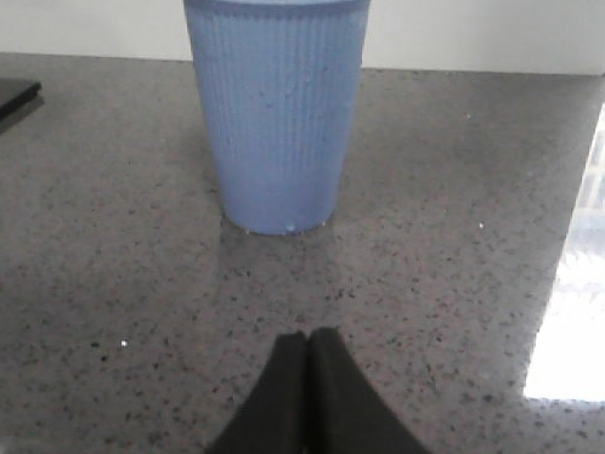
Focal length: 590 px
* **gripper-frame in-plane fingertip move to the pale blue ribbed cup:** Left by 0.5in / up by 1.2in.
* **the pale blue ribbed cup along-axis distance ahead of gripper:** 5.6in.
